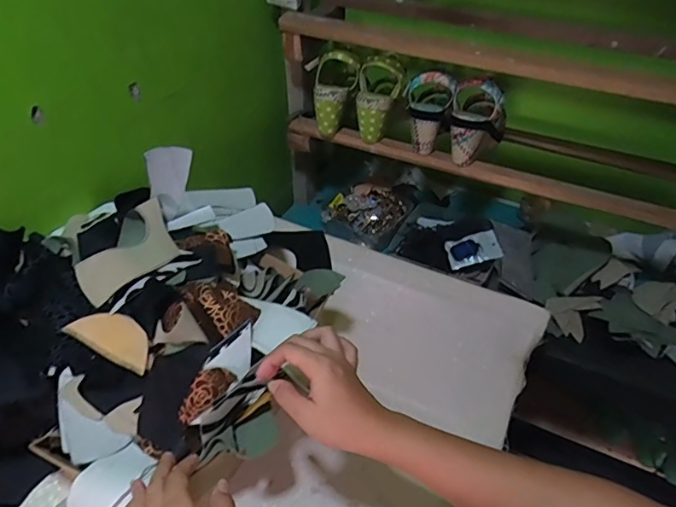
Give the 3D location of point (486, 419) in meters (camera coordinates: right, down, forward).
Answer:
(0.194, 0.216, 0.658)

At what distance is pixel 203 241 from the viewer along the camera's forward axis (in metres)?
0.63

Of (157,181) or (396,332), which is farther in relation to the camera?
(396,332)

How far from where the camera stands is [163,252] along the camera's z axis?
60.0 centimetres

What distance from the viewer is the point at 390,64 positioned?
88.1 centimetres

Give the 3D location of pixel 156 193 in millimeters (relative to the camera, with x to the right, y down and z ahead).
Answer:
(-227, -75, 632)

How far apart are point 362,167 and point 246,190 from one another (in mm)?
573

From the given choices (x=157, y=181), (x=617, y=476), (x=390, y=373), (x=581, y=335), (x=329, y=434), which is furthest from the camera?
(x=617, y=476)

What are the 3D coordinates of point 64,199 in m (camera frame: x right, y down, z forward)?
(-0.350, -0.069, 0.647)

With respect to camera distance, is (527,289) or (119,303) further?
(527,289)

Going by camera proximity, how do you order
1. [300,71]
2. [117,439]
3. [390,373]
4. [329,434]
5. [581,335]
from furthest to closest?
1. [300,71]
2. [581,335]
3. [390,373]
4. [117,439]
5. [329,434]

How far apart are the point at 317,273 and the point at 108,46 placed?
1.342 ft

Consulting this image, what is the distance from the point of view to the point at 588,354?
0.87 metres

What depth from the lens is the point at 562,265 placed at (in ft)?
3.29

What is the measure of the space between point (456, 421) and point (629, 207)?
1.500 feet

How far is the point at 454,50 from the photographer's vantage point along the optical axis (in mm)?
783

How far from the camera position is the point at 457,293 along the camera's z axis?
79.8cm

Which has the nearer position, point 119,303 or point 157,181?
point 119,303

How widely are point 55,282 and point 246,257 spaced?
0.765 feet

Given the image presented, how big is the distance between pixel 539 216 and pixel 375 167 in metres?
0.42

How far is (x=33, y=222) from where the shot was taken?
2.018 ft

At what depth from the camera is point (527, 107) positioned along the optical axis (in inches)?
43.26

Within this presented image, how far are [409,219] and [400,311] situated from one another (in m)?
0.36
